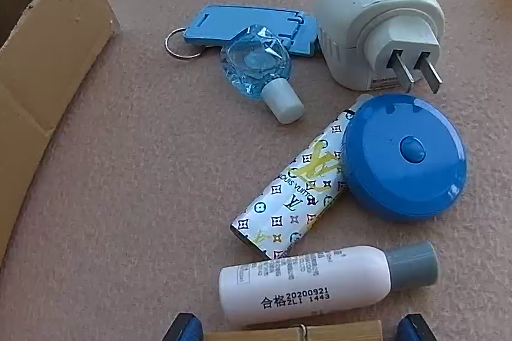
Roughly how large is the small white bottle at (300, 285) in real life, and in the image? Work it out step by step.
True size ≈ 7.0 cm
Edge pixels: (219, 299), (437, 263)
Apparent size = √((437 − 219)² + (299 − 263)²) = 221 px
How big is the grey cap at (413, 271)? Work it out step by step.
True size ≈ 1.4 cm
Edge pixels: (409, 245), (416, 287)
Apparent size = √((416 − 409)² + (287 − 245)²) = 43 px
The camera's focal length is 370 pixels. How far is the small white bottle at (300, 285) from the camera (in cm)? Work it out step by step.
Depth = focal length × true size / apparent size = 370 × 7.0 / 221 = 11.7 cm
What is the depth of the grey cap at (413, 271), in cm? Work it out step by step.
Depth = focal length × true size / apparent size = 370 × 1.4 / 43 = 12.0 cm
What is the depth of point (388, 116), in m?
0.128
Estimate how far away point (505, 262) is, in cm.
12.4
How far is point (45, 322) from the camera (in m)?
0.132
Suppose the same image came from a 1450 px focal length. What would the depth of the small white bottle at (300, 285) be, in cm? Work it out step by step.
Depth = focal length × true size / apparent size = 1450 × 7.0 / 221 = 45.9 cm
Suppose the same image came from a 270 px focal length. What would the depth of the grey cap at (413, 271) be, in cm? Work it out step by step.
Depth = focal length × true size / apparent size = 270 × 1.4 / 43 = 8.8 cm
